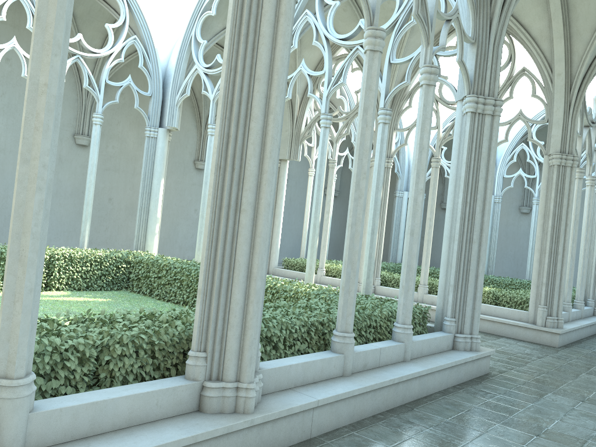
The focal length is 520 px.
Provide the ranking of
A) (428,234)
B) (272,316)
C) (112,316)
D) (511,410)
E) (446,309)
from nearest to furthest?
1. (112,316)
2. (272,316)
3. (511,410)
4. (446,309)
5. (428,234)

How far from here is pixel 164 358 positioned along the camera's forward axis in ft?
13.8

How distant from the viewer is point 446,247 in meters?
7.82

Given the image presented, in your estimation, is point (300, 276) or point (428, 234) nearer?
point (428, 234)

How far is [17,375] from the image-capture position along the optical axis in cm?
296

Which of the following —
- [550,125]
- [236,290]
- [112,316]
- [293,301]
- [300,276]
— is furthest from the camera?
[300,276]

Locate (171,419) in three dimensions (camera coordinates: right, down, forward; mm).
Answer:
(-921, 1425, 3755)

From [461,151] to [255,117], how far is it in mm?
4529

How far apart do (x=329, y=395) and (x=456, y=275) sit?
3536 mm

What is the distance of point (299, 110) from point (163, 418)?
13.5 metres

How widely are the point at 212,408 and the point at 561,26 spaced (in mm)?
10553

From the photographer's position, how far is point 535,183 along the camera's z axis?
930 inches

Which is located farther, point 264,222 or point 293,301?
point 293,301

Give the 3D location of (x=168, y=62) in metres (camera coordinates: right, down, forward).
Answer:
(-3.46, -4.31, 13.81)

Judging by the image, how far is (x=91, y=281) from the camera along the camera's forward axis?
36.4 feet

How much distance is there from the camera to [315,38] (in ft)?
32.7

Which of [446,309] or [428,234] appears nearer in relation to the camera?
[446,309]

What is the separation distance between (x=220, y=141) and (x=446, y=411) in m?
3.93

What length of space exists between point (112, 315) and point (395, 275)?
411 inches

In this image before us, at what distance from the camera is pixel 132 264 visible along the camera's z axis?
1157 cm

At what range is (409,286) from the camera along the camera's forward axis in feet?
21.1

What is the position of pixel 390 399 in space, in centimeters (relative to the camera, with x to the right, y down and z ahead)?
(101, 191, 561)

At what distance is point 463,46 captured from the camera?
7.29 meters
